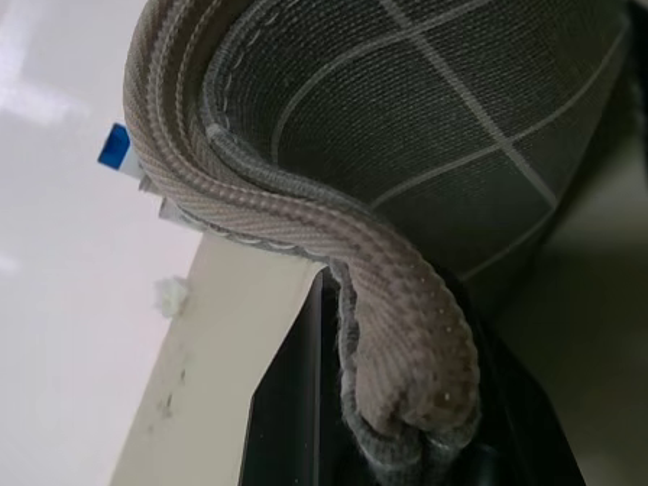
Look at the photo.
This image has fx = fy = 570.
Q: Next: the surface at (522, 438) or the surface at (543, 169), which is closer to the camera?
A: The surface at (522, 438)
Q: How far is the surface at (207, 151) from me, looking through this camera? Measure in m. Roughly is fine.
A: 0.07 m
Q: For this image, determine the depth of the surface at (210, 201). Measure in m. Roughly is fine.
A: 0.07 m
